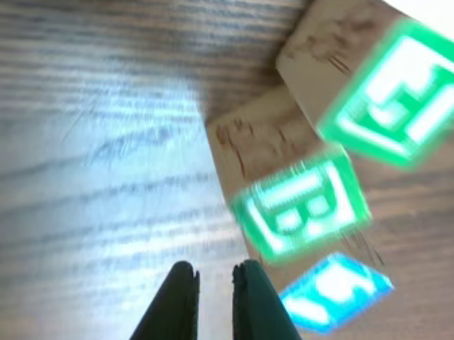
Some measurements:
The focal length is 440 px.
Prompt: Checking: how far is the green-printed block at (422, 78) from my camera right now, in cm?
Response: 8.8 centimetres

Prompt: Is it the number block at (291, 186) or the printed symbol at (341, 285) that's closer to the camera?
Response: The number block

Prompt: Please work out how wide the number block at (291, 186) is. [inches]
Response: 1.1 inches

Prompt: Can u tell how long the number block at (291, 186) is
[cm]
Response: 4.2 centimetres

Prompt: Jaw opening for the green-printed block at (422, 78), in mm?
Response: 28 millimetres

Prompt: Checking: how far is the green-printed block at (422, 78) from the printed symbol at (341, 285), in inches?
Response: 2.8 inches

